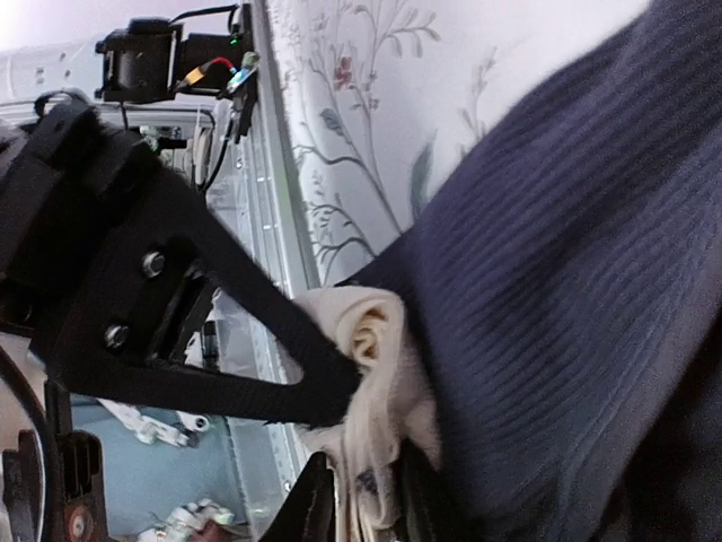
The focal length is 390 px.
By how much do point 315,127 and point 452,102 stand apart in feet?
0.328

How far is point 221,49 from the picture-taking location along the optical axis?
1.058ft

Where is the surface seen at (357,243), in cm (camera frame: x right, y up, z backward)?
(-0.2, 0.9, -13.9)

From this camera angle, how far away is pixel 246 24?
338 mm

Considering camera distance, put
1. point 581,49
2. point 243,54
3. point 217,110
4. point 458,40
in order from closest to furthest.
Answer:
point 581,49, point 458,40, point 243,54, point 217,110

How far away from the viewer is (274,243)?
248mm

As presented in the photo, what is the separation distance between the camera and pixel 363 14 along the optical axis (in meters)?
0.127

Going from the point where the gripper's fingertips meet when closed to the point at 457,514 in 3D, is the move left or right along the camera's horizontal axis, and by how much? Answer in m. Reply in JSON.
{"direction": "right", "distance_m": 0.017}

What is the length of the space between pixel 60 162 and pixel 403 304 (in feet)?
0.301

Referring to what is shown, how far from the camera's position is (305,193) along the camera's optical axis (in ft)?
0.615

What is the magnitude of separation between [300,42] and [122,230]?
165 mm

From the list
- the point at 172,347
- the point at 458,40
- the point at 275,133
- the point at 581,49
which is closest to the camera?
the point at 581,49

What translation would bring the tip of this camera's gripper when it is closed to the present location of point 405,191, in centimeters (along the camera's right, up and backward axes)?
(1.1, 7.5, -1.6)

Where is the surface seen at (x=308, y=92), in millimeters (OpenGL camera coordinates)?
(-28, 90, -181)

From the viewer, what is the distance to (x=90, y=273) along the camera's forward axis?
0.082 metres

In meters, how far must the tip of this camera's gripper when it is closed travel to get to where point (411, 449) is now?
0.015

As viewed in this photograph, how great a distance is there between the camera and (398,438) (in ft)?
0.284

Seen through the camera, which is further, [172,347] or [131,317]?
[172,347]

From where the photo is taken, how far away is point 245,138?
0.343m

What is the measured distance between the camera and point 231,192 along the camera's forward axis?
40.5cm

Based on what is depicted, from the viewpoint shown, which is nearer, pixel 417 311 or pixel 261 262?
pixel 417 311

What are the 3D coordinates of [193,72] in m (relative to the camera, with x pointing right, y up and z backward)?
(-0.168, 0.194, -0.324)

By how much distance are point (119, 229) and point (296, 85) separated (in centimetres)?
15.1

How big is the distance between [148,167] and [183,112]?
0.666m

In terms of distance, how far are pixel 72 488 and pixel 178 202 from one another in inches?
4.15

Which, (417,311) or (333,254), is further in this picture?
(333,254)

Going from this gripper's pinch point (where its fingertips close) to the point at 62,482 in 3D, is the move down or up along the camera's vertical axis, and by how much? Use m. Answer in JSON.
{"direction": "down", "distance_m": 0.019}
